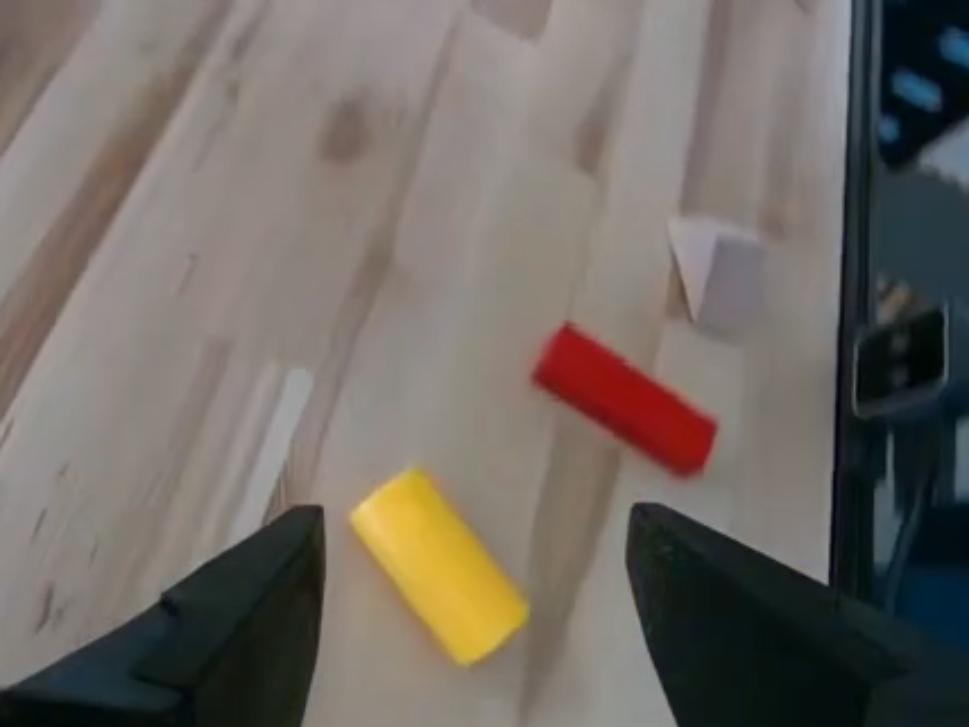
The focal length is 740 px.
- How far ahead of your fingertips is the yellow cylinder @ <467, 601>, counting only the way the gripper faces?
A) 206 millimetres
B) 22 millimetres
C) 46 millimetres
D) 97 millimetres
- D) 97 millimetres
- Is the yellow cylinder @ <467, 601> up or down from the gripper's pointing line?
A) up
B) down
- B) down
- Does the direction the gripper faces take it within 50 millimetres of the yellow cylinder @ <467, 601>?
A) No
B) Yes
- A) No
